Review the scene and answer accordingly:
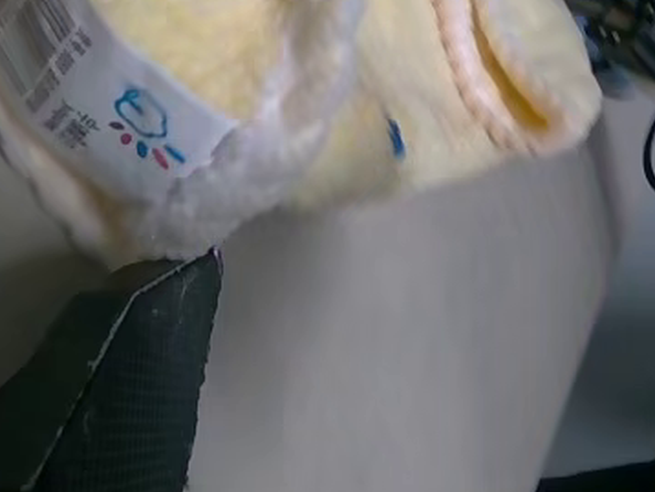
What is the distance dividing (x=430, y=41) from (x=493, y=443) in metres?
0.119

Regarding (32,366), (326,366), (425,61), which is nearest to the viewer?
(32,366)

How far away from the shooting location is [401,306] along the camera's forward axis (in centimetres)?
17.5

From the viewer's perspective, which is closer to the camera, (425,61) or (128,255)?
(128,255)

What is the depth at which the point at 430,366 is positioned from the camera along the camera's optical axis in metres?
0.184

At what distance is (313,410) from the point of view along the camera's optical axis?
137 millimetres

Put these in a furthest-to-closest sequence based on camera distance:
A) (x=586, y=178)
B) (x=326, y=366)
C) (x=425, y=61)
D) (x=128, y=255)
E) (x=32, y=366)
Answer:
(x=586, y=178) > (x=425, y=61) > (x=326, y=366) > (x=128, y=255) > (x=32, y=366)

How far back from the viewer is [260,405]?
0.405 ft

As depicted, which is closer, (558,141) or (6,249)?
(6,249)

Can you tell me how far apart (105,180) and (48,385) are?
32 millimetres

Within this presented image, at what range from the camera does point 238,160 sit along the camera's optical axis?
91 millimetres

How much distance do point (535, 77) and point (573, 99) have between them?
0.76 inches

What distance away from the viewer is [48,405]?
0.066 metres

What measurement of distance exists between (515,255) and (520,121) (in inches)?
2.87

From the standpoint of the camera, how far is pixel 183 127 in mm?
88

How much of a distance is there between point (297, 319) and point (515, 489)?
0.406 feet

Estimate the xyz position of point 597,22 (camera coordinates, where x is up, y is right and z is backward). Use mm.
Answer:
(97, 117, -298)

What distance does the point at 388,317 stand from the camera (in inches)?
6.63

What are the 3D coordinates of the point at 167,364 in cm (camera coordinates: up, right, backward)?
(-1.4, -1.8, -8.6)

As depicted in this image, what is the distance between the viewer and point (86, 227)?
3.69 inches

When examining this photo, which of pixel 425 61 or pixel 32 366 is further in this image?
pixel 425 61

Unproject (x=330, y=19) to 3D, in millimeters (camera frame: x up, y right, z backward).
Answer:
(28, 0, -89)

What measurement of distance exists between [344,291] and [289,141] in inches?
2.62
